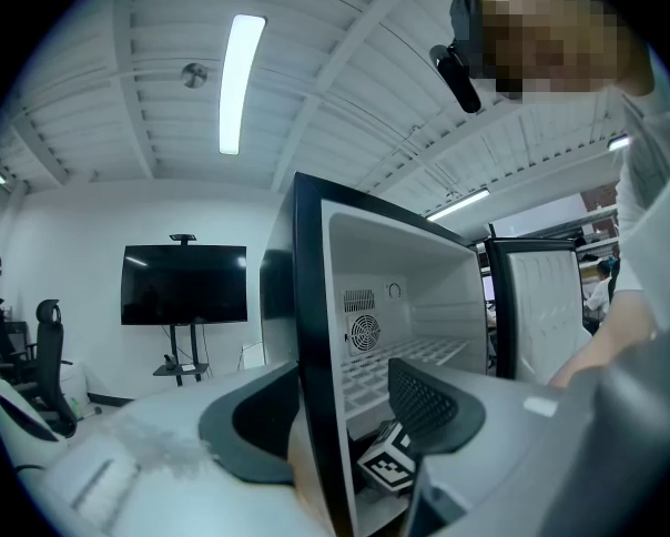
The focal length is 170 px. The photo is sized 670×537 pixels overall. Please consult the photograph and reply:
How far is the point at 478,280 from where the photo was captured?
29.6 centimetres

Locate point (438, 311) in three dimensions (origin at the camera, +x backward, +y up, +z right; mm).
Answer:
(-373, -107, 262)

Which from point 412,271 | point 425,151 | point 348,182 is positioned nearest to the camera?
point 412,271

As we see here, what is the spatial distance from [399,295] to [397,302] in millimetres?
22

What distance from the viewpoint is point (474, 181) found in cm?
216.6

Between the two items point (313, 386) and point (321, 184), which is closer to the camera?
point (313, 386)

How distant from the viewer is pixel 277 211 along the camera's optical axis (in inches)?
88.29

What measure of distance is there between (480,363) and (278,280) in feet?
1.449

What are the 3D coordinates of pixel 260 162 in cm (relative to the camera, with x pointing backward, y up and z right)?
(-185.2, 135.0, -95.3)

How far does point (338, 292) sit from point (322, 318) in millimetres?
250

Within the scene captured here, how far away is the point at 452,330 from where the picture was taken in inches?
13.25

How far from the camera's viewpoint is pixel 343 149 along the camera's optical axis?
71.59 inches

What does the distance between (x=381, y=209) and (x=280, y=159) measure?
2149mm

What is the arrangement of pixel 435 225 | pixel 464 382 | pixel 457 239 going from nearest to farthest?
1. pixel 464 382
2. pixel 435 225
3. pixel 457 239

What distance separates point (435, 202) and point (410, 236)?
11.539 ft

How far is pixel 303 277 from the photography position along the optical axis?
109 mm

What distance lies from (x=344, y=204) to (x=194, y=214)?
2420 millimetres

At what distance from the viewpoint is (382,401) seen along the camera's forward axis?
0.158 metres

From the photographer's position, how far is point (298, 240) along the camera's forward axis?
11.6cm

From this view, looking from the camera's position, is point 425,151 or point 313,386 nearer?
point 313,386

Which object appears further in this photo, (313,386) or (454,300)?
(454,300)

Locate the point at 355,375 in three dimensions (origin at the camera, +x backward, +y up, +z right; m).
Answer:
(-0.237, -0.171, 0.032)

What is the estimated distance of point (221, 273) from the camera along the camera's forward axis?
137.4 cm
